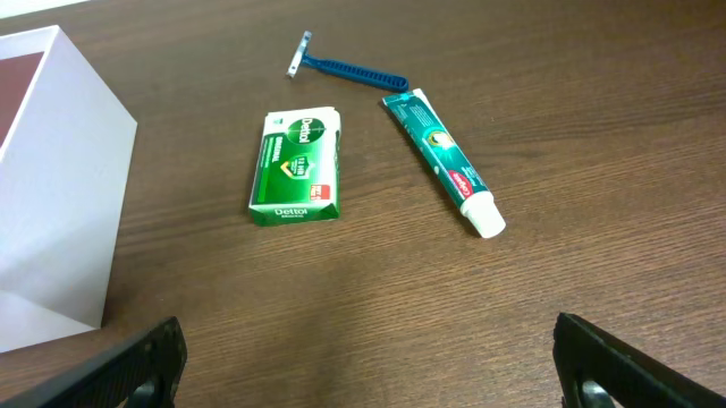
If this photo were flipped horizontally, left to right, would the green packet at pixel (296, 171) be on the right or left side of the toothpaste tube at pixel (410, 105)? Right
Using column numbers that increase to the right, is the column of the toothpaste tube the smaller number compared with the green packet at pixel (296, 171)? No
